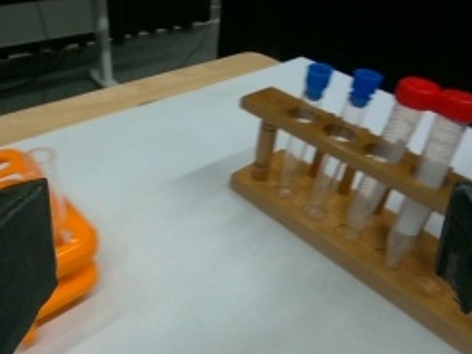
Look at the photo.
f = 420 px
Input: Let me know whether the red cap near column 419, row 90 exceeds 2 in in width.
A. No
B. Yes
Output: A. No
